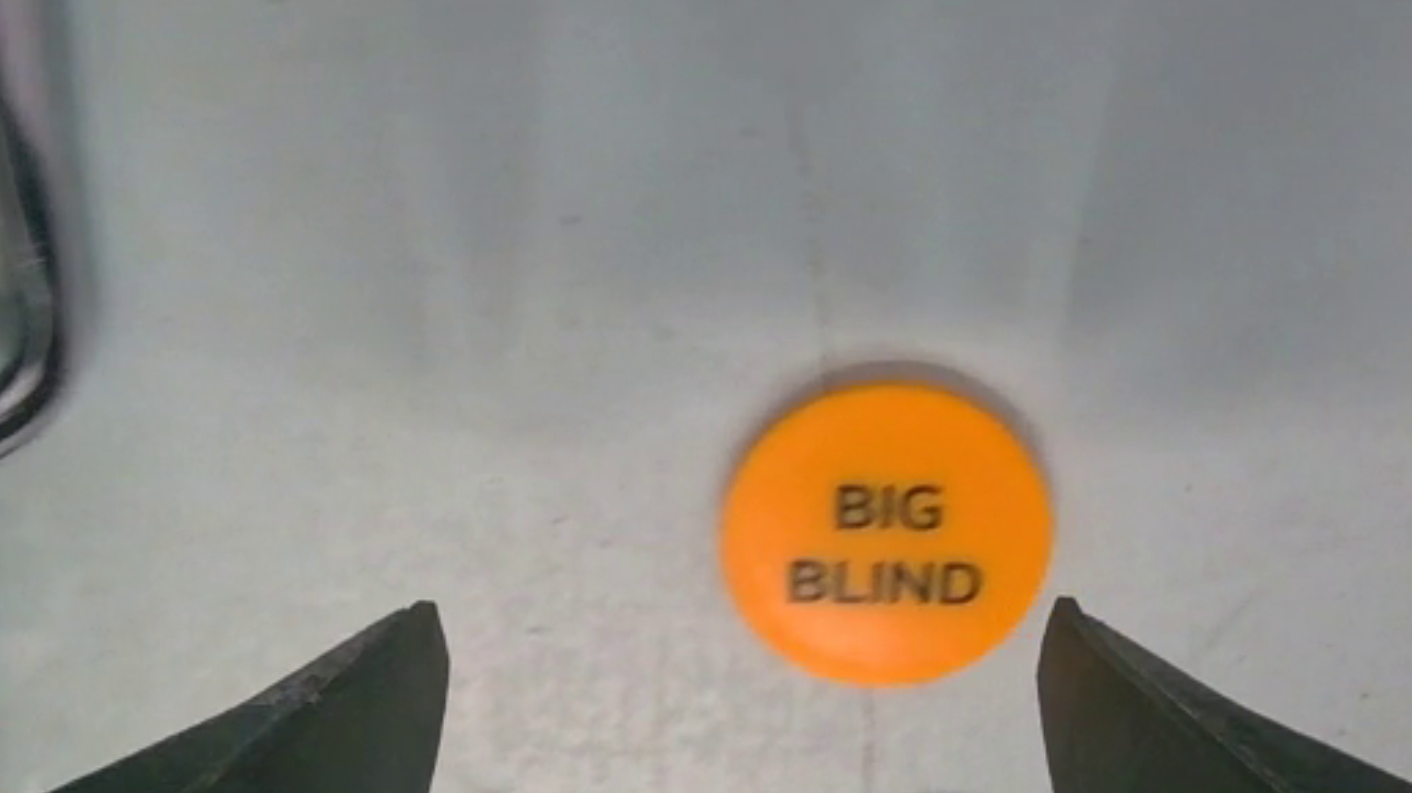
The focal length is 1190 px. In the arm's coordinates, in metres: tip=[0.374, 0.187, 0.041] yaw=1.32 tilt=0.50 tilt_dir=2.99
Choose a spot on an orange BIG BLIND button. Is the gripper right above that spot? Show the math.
Orange BIG BLIND button: pixel (890, 530)
Spot straight below the gripper: (749, 542)
Error right in the picture ≈ 0.021 m
Error up in the picture ≈ 0.002 m
Picture right, in the arm's axes = (cos(yaw), sin(yaw)) = (cos(1.32), sin(1.32)) = (0.248, 0.969)
Picture up, in the arm's axes = (-sin(yaw), cos(yaw)) = (-0.969, 0.248)
Move = error right * picture right + error up * picture up = 0.021 * (0.248, 0.969) + 0.002 * (-0.969, 0.248) = (0.003, 0.021) m
Target = tip + move = (0.374, 0.187) + (0.003, 0.021) = (0.377, 0.208) m
Distance to move = sqrt(0.003^2 + 0.021^2) = 0.021 m
Lined up (within 0.02 m)? 0.021 >= 0.02, so no
